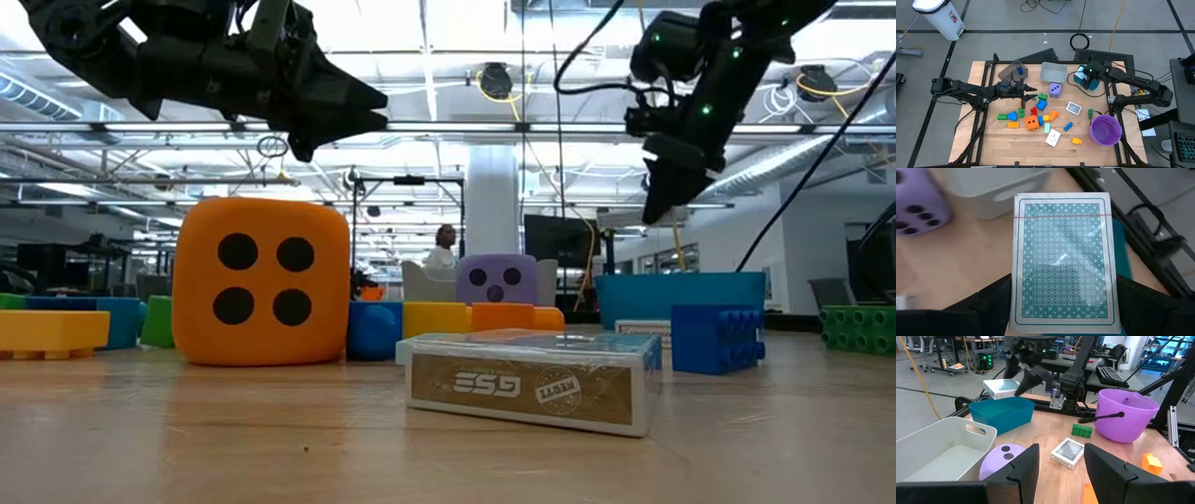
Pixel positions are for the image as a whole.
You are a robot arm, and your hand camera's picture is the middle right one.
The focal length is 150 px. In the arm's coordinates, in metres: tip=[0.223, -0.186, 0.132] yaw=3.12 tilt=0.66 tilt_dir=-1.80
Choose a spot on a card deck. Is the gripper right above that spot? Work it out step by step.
Card deck: at (1061, 259)
Going straight down, the gripper lands at: (1060, 278)
Offset right in the image ~ -0.003 m
Offset up in the image ~ 0.010 m
Image right, in the arm's axes = (cos(yaw), sin(yaw)) = (cos(3.12), sin(3.12)) = (-1.000, 0.022)
Image up, in the arm's axes = (-sin(yaw), cos(yaw)) = (-0.022, -1.000)
Move = offset right * image right + offset up * image up = -0.003 * (-1.000, 0.022) + 0.010 * (-0.022, -1.000) = (0.003, -0.010) m
Goal = tip + move = (0.223, -0.186) + (0.003, -0.010) = (0.226, -0.196) m
Length of the move = sqrt(0.003**2 + (-0.010)**2) = 0.010 m
Lined up (within 0.02 m)? 0.010 < 0.02, so yes
